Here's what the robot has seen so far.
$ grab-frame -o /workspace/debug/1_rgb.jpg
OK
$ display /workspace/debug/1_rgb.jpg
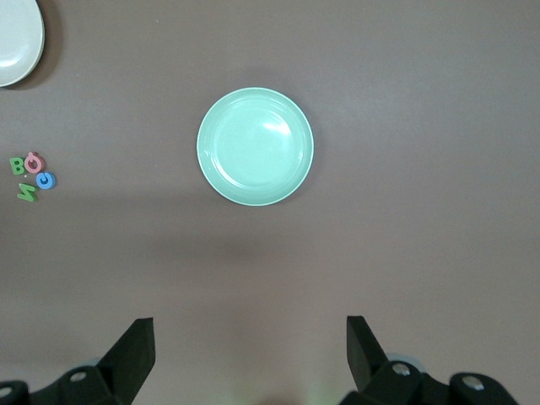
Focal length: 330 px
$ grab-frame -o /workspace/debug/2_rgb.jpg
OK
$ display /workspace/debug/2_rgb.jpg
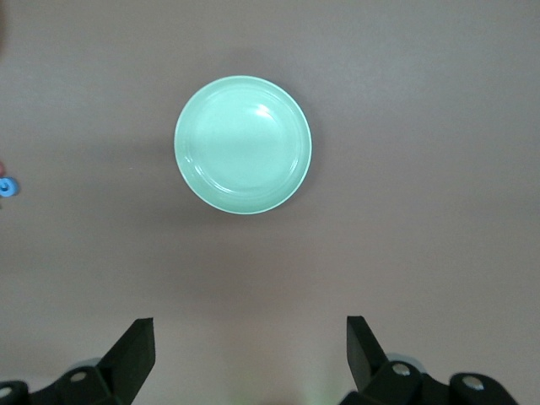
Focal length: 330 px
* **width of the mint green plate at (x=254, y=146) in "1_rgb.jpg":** 19.9 centimeters
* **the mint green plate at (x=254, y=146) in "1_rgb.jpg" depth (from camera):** 57.2 centimeters
